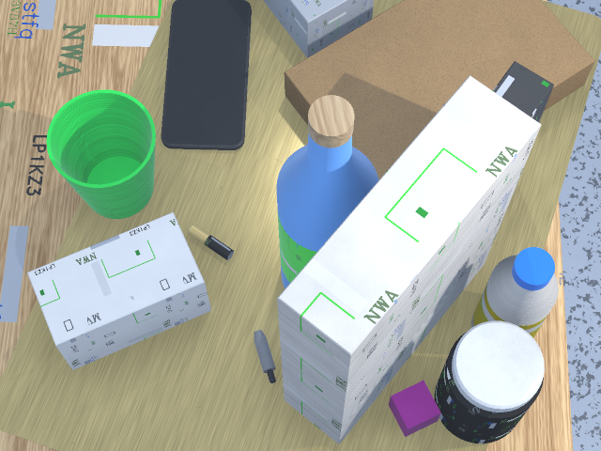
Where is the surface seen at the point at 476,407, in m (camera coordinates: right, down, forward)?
(0.133, 0.137, 0.894)

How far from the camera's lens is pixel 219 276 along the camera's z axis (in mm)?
1044

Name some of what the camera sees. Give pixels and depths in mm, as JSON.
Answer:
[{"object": "battery", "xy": [210, 241], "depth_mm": 1045}, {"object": "bottle", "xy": [519, 291], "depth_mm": 896}]

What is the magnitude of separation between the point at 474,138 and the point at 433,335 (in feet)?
0.920

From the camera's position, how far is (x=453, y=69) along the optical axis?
1067 millimetres

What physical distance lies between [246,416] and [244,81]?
31.5 centimetres

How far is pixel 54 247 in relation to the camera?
1.055 metres

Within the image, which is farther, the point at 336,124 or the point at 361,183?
the point at 361,183

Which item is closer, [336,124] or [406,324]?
[336,124]

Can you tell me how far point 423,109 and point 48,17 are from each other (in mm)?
376

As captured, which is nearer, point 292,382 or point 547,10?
point 292,382

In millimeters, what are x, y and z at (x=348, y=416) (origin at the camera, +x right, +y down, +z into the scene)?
(38, 149, 922)

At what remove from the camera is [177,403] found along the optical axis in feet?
3.285

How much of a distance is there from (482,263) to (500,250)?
0.033m

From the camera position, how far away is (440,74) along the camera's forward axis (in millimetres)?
1065

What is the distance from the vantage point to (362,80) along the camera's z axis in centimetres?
106.3

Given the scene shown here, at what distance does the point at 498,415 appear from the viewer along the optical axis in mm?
893

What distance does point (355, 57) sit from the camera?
107.2 cm
